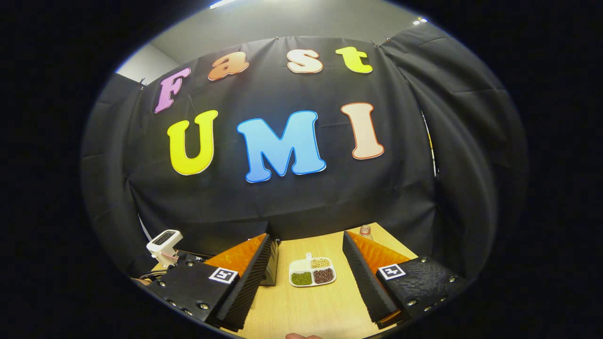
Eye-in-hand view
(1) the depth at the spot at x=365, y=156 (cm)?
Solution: 64.4 cm
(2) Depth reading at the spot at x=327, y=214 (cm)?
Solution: 66.7 cm
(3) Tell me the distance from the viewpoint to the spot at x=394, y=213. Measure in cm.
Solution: 67.1 cm
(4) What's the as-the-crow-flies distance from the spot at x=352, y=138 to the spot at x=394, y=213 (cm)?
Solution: 49.7 cm
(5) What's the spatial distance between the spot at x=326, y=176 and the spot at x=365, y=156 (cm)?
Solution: 21.2 cm
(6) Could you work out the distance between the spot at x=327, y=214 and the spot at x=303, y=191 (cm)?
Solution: 17.3 cm
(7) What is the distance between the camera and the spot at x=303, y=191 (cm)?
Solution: 64.2 cm
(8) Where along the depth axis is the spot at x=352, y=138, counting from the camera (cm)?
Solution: 63.4 cm
